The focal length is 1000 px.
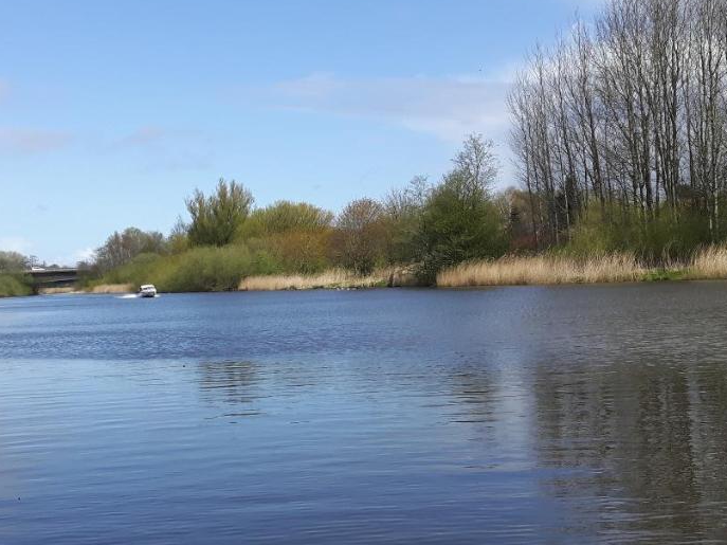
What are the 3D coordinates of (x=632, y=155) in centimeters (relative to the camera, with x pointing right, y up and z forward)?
(1299, 568, 4994)

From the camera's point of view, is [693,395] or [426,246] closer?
[693,395]

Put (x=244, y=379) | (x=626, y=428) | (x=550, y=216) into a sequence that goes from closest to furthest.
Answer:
(x=626, y=428) → (x=244, y=379) → (x=550, y=216)

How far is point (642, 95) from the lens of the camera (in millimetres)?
49705

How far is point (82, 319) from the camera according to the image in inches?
1587

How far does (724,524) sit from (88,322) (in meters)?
33.4

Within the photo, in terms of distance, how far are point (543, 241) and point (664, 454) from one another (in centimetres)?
5188

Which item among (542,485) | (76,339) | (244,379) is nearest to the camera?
(542,485)

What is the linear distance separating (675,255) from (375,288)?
19129mm

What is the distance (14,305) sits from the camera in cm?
7011

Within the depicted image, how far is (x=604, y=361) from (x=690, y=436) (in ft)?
20.9

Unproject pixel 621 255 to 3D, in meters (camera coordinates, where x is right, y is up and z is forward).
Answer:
(11.58, 0.74, 46.18)

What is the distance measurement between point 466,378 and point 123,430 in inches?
206

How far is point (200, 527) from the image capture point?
20.6 feet

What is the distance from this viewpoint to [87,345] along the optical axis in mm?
23734

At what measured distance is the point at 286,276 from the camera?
71.8 meters

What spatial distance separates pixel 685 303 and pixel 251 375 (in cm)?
1602

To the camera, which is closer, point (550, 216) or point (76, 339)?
point (76, 339)

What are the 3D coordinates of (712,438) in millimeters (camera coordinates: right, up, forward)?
(2985, -1431, 8811)

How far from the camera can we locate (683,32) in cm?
4745

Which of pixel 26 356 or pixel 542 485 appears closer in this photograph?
pixel 542 485

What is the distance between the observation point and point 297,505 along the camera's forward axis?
268 inches

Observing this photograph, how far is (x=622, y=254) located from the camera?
46377 mm
